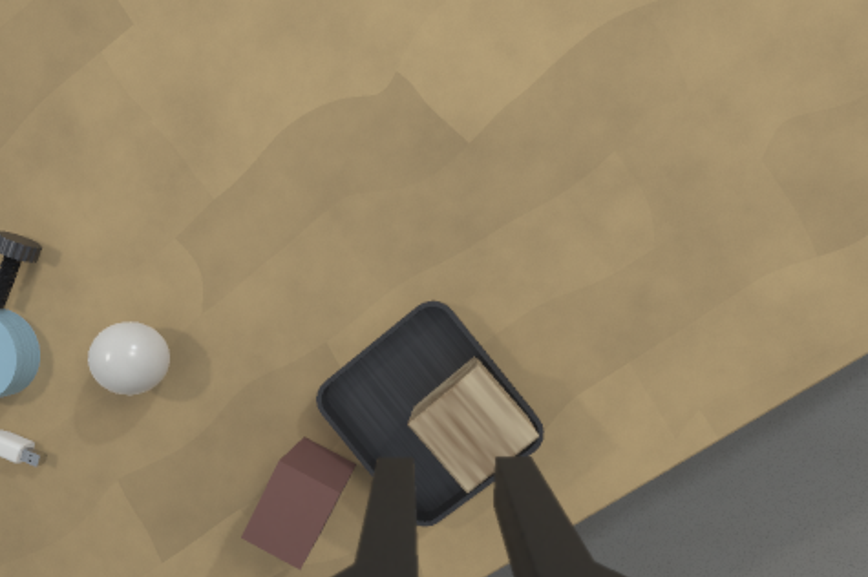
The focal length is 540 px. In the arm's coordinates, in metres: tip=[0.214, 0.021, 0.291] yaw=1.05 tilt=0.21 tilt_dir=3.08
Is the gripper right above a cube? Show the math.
Cube: pixel (470, 424)
Spot straight below the gripper: (455, 360)
Offset right in the picture ≈ 0.007 m
Offset up in the picture ≈ -0.027 m
Picture right, in the arm's axes = (cos(yaw), sin(yaw)) = (cos(1.05), sin(1.05)) = (0.498, 0.867)
Picture up, in the arm's axes = (-sin(yaw), cos(yaw)) = (-0.867, 0.498)
Move = offset right × picture right + offset up × picture up = 0.007 × (0.498, 0.867) + (-0.027) × (-0.867, 0.498) = (0.027, -0.007) m
Target = tip + move = (0.214, 0.021) + (0.027, -0.007) = (0.241, 0.014) m
Distance to move = √(0.027² + (-0.007)²) = 0.028 m
Lined up (within 0.02 m)? 0.028 ≥ 0.02, so no
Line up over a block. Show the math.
Block: pixel (298, 501)
Spot straight below the gripper: (455, 360)
Offset right in the picture ≈ -0.082 m
Offset up in the picture ≈ -0.069 m
Picture right, in the arm's axes = (cos(yaw), sin(yaw)) = (cos(1.05), sin(1.05)) = (0.498, 0.867)
Picture up, in the arm's axes = (-sin(yaw), cos(yaw)) = (-0.867, 0.498)
Move = offset right × picture right + offset up × picture up = -0.082 × (0.498, 0.867) + (-0.069) × (-0.867, 0.498) = (0.019, -0.105) m
Target = tip + move = (0.214, 0.021) + (0.019, -0.105) = (0.233, -0.084) m
Distance to move = √(0.019² + (-0.105)²) = 0.107 m
Lined up already (within 0.02 m)? 0.107 ≥ 0.02, so no
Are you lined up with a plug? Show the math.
Plug: pixel (13, 448)
Spot straight below the gripper: (455, 360)
Offset right in the picture ≈ -0.276 m
Offset up in the picture ≈ -0.055 m
Picture right, in the arm's axes = (cos(yaw), sin(yaw)) = (cos(1.05), sin(1.05)) = (0.498, 0.867)
Picture up, in the arm's axes = (-sin(yaw), cos(yaw)) = (-0.867, 0.498)
Move = offset right × picture right + offset up × picture up = -0.276 × (0.498, 0.867) + (-0.055) × (-0.867, 0.498) = (-0.090, -0.267) m
Target = tip + move = (0.214, 0.021) + (-0.090, -0.267) = (0.124, -0.246) m
Distance to move = √((-0.090)² + (-0.267)²) = 0.282 m
Lined up (within 0.02 m)? 0.282 ≥ 0.02, so no
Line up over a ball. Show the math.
Ball: pixel (128, 358)
Spot straight below the gripper: (455, 360)
Offset right in the picture ≈ -0.178 m
Offset up in the picture ≈ 0.005 m
Picture right, in the arm's axes = (cos(yaw), sin(yaw)) = (cos(1.05), sin(1.05)) = (0.498, 0.867)
Picture up, in the arm's axes = (-sin(yaw), cos(yaw)) = (-0.867, 0.498)
Move = offset right × picture right + offset up × picture up = -0.178 × (0.498, 0.867) + 0.005 × (-0.867, 0.498) = (-0.093, -0.152) m
Target = tip + move = (0.214, 0.021) + (-0.093, -0.152) = (0.121, -0.131) m
Distance to move = √((-0.093)² + (-0.152)²) = 0.178 m
Lined up already (within 0.02 m)? 0.178 ≥ 0.02, so no
